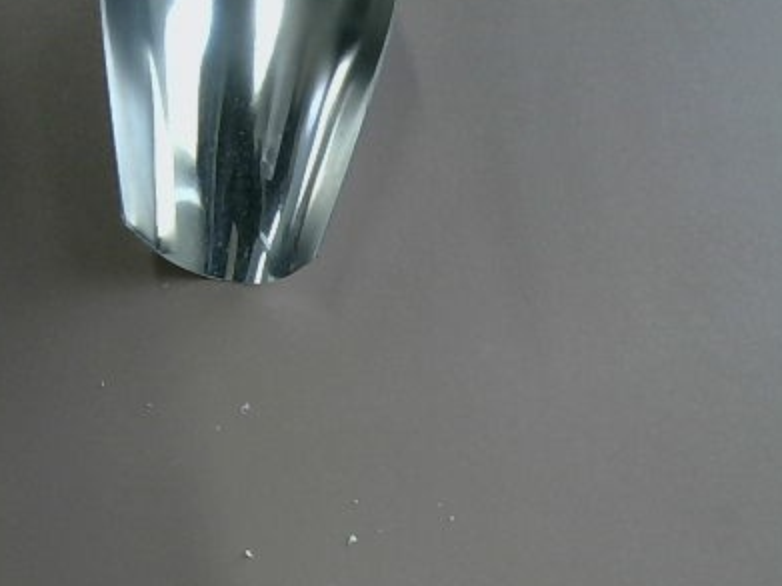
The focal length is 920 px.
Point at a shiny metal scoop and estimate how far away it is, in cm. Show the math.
Pixel: (247, 27)
Endpoints: (111, 103), (367, 103)
Apparent size = 367 - 111 = 256 px
Actual size ~ 8.6 cm
Distance = focal length * actual size / apparent size = 920 * 8.6 / 256 = 30.9 cm
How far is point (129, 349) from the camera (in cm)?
34.3
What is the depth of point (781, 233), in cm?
35.1
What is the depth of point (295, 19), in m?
0.314
